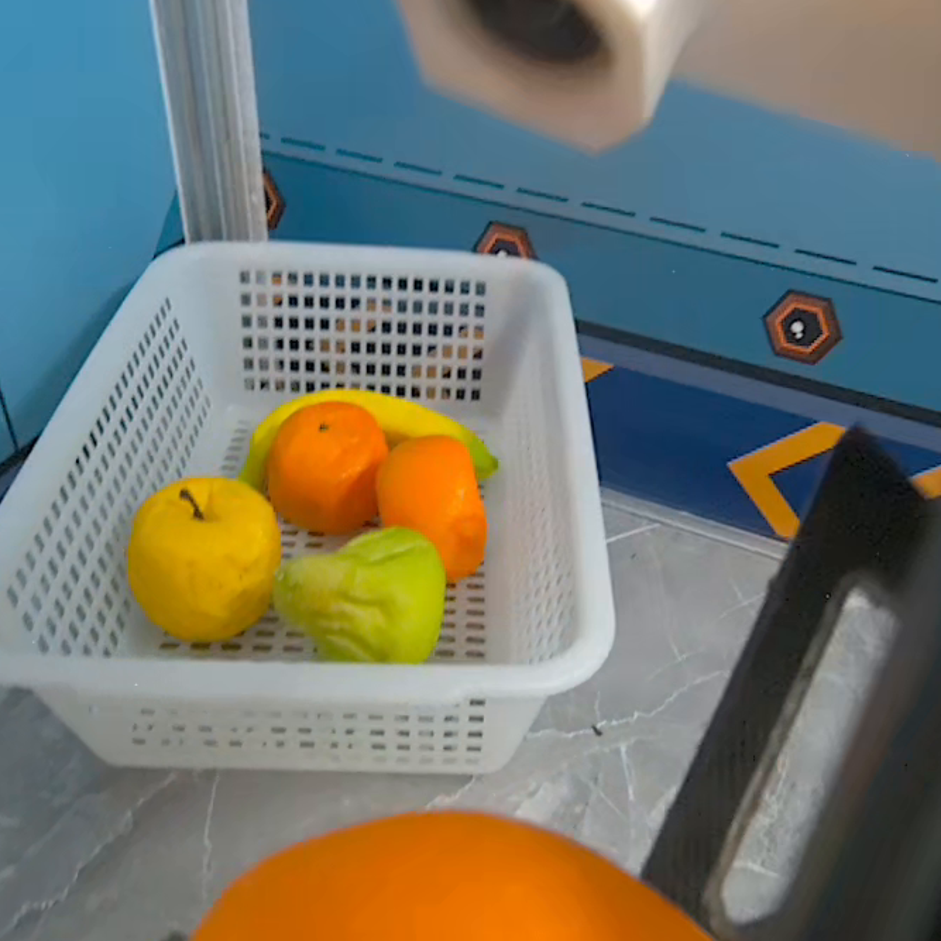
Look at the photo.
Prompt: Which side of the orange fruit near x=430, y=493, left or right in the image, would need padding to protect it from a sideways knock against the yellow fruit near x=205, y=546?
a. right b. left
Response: b. left

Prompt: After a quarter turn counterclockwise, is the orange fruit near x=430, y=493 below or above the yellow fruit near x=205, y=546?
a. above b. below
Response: a. above

